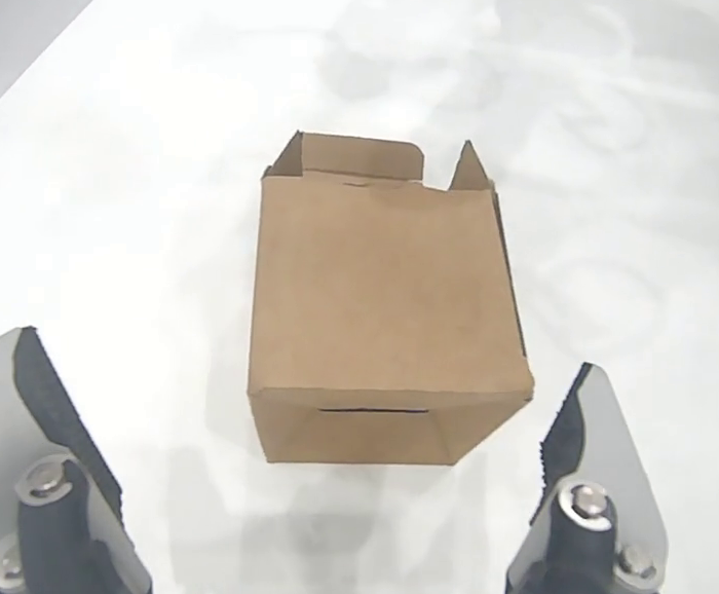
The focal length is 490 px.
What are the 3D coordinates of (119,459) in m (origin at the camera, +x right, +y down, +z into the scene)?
(-0.098, 0.066, 0.189)

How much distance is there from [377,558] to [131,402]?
0.399ft

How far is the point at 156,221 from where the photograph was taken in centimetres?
25.7

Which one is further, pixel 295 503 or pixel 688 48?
pixel 688 48

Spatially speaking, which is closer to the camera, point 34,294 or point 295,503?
point 295,503

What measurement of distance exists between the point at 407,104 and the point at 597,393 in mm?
263

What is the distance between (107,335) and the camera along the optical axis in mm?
219

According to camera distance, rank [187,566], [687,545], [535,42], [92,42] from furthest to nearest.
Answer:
[535,42], [92,42], [687,545], [187,566]

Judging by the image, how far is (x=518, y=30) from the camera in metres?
0.390

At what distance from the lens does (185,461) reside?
193 millimetres

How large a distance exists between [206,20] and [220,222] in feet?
0.611

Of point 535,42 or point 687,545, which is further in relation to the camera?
point 535,42

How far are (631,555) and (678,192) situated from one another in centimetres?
30.4

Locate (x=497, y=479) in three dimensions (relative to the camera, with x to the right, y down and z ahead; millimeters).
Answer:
(59, 78, 206)

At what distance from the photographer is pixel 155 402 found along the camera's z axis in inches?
8.07

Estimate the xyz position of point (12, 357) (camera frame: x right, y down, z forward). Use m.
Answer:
(-0.068, 0.011, 0.090)

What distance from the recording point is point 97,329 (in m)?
0.220

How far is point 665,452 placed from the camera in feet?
0.732

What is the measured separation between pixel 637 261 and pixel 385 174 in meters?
0.156

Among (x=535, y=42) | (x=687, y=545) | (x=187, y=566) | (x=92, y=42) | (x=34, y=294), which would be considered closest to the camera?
(x=187, y=566)

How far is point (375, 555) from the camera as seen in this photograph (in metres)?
0.183

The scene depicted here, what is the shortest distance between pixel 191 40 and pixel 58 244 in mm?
182

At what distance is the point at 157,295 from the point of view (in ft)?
0.767
